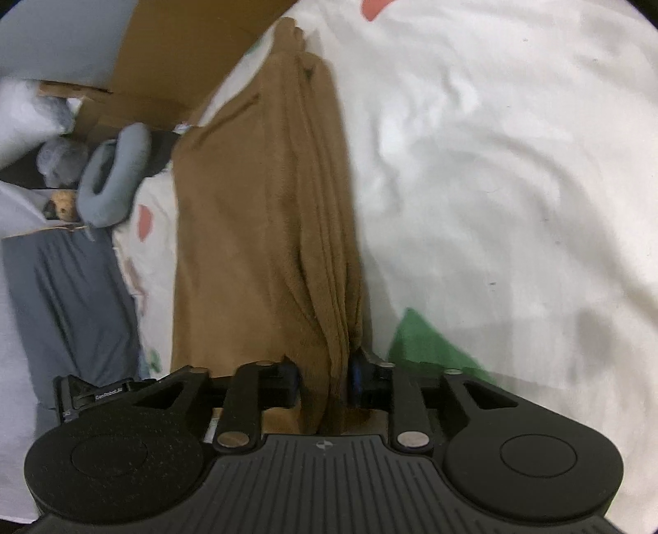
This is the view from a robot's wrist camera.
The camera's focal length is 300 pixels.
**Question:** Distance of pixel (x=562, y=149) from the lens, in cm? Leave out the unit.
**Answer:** 8.6

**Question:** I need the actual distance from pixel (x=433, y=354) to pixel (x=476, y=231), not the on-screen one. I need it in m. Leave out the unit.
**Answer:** 0.056

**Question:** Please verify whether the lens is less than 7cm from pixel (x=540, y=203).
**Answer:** No

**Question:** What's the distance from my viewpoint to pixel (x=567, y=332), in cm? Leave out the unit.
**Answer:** 8.2

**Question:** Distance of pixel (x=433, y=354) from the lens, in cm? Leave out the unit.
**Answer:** 12.7

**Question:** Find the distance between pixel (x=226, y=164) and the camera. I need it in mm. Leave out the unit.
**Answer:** 213

